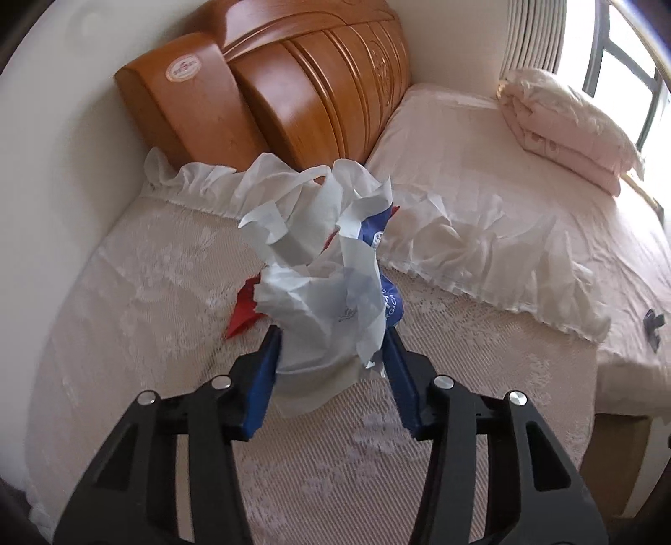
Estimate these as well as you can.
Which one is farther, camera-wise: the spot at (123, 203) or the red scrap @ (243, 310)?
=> spot at (123, 203)
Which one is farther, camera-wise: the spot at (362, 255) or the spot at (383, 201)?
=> spot at (383, 201)
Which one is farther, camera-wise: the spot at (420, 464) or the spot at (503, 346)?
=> spot at (503, 346)
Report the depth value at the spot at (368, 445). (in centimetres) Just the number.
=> 12.6
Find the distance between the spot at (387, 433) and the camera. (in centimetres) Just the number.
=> 12.9
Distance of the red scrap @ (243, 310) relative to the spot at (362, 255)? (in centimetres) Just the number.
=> 10.9
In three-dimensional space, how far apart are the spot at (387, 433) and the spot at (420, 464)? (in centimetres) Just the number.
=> 3.0
